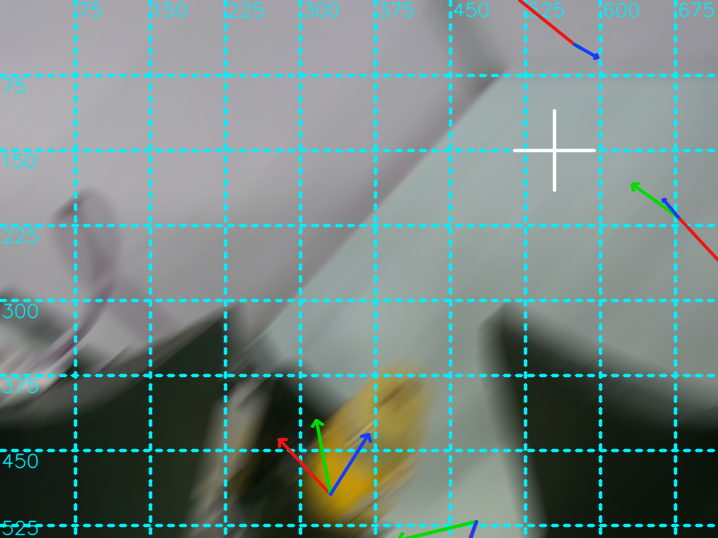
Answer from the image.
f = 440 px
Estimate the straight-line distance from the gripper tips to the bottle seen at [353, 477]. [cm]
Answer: 12.6
